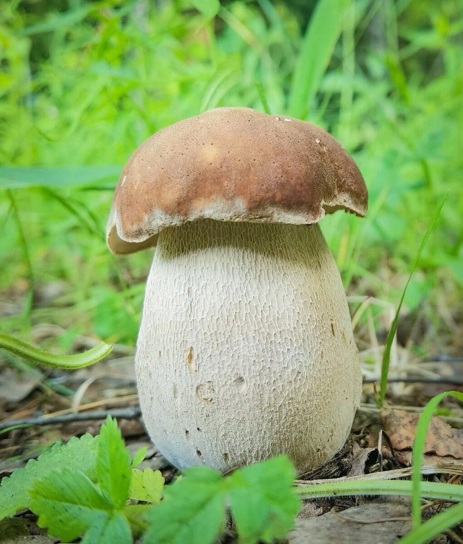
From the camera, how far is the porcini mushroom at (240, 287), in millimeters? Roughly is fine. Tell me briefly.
About 214 millimetres from the camera.

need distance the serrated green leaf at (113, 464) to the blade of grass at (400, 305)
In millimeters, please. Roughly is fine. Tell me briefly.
My estimate is 110 millimetres.

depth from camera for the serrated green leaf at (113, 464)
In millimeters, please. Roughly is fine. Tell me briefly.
It's 168 millimetres away.

